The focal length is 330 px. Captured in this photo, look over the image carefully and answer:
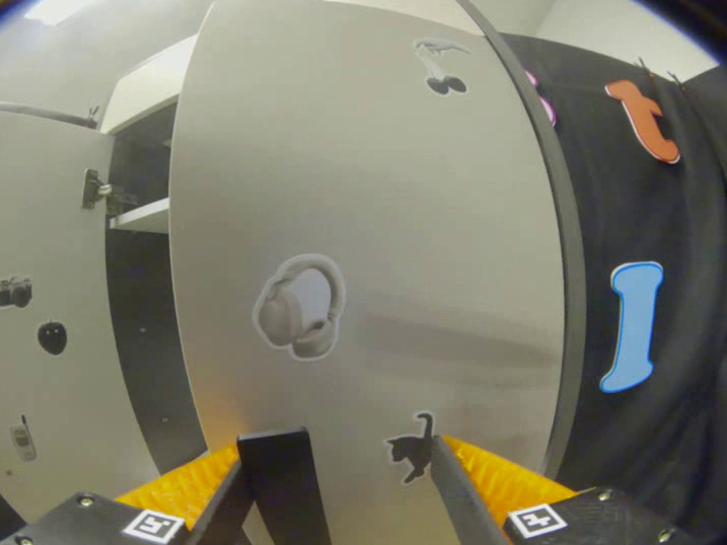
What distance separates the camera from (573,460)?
0.51 m

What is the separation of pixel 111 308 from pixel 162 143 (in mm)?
298

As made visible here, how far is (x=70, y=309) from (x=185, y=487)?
0.32m

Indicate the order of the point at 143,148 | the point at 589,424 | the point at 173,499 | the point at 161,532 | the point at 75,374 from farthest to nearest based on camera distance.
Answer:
the point at 589,424, the point at 143,148, the point at 75,374, the point at 173,499, the point at 161,532

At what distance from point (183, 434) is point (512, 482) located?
50.5cm

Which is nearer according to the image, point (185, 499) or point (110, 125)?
point (185, 499)

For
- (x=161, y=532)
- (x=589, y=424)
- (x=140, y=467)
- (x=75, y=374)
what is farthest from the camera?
(x=589, y=424)

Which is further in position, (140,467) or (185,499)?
(140,467)

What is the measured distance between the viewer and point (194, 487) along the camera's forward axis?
0.272 ft

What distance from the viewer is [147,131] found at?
1.139ft

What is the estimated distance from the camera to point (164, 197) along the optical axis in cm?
44.4

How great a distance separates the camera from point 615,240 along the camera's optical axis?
1.573 feet

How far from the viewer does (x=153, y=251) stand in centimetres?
42.2

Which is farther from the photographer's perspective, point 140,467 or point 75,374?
point 140,467

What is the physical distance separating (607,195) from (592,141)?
131 millimetres

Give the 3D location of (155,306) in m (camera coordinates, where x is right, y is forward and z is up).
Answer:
(-0.310, 0.412, -0.049)

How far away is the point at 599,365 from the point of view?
496 millimetres

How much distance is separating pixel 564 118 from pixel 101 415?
930 mm

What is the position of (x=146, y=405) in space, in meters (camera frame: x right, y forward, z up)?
(-0.303, 0.343, -0.203)

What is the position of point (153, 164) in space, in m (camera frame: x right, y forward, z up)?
(-0.326, 0.416, 0.208)

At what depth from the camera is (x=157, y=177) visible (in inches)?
16.75

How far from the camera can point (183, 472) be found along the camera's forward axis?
92mm

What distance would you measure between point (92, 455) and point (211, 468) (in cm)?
30.0
